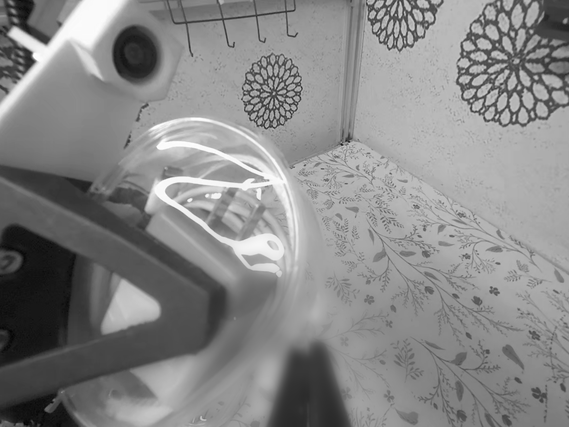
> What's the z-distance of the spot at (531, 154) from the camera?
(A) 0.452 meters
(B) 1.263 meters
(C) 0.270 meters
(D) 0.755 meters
A
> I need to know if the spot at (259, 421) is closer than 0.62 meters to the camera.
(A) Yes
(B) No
A
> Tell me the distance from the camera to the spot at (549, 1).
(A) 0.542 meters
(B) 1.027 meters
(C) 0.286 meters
C
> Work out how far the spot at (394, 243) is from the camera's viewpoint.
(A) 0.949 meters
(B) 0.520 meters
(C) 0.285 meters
B
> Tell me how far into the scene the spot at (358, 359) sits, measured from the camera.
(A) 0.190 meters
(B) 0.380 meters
B
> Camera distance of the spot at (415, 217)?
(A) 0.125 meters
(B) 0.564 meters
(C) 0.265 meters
B
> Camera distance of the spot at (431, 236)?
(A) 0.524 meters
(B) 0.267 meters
A
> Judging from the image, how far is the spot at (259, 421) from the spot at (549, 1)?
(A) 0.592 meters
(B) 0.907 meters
A
